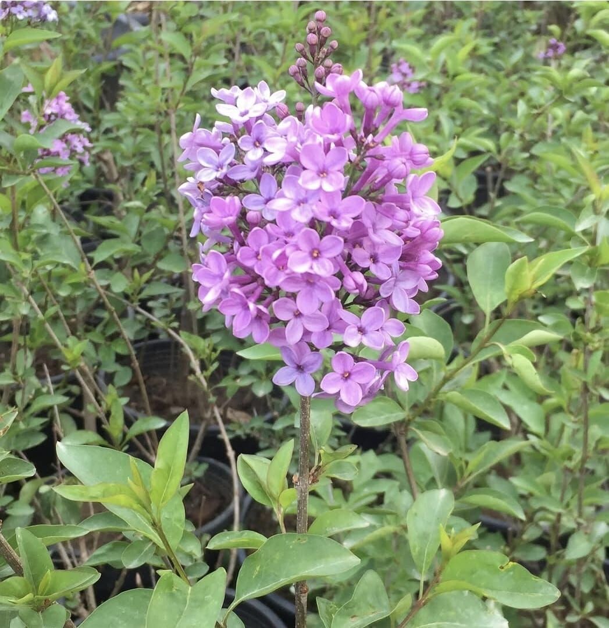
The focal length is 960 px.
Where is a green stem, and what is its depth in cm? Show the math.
Position in the image: (171, 553)
Endpoints: (155, 522), (189, 586)
Size in the image = √((189 - 155)² + (586 - 522)²) = 72 px
Physical size ≈ 2.9 cm
Depth = focal length · physical size / size in the image = 960 · 2.9 / 72 = 38.7 cm
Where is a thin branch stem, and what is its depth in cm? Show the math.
Position in the image: (100, 293)
Endpoints: (36, 172), (150, 413)
Size in the image = √((150 - 36)² + (413 - 172)²) = 267 px
Physical size ≈ 17.2 cm
Depth = focal length · physical size / size in the image = 960 · 17.2 / 267 = 61.8 cm
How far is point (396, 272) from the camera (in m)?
0.359
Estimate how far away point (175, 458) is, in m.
0.373
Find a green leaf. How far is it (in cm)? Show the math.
Position in the image: (291, 563)
Endpoints: (237, 579), (347, 549)
Size in the image = √((347 - 237)² + (579 - 549)²) = 114 px
Physical size ≈ 4.4 cm
Depth = focal length · physical size / size in the image = 960 · 4.4 / 114 = 37.1 cm
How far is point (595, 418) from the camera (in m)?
0.545
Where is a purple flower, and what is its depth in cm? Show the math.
Position in the image: (310, 289)
Endpoints: (281, 287), (338, 289)
Size in the image = √((338 - 281)² + (289 - 287)²) = 57 px
Physical size ≈ 2.0 cm
Depth = focal length · physical size / size in the image = 960 · 2.0 / 57 = 33.7 cm
